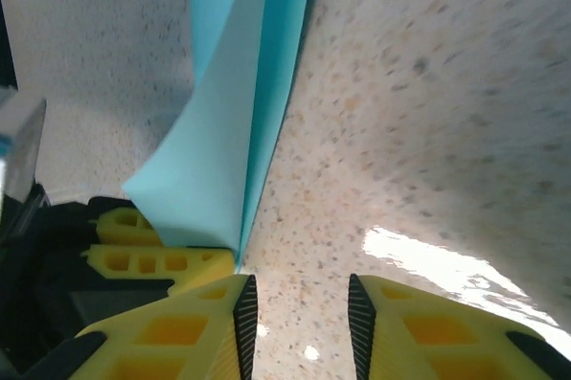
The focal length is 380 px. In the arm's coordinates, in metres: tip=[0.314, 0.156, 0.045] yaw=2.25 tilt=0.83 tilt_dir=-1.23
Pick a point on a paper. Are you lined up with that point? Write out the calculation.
Paper: at (196, 189)
Spot straight below the gripper: (389, 244)
Gap right in the image ~ -0.062 m
Gap up in the image ~ 0.013 m
Image right, in the arm's axes = (cos(yaw), sin(yaw)) = (cos(2.25), sin(2.25)) = (-0.628, 0.778)
Image up, in the arm's axes = (-sin(yaw), cos(yaw)) = (-0.778, -0.628)
Move = gap right * image right + gap up * image up = -0.062 * (-0.628, 0.778) + 0.013 * (-0.778, -0.628) = (0.029, -0.056) m
Goal = tip + move = (0.314, 0.156) + (0.029, -0.056) = (0.343, 0.100) m
Length of the move = sqrt(0.029**2 + (-0.056)**2) = 0.063 m
Lined up (within 0.02 m)? 0.063 >= 0.02, so no
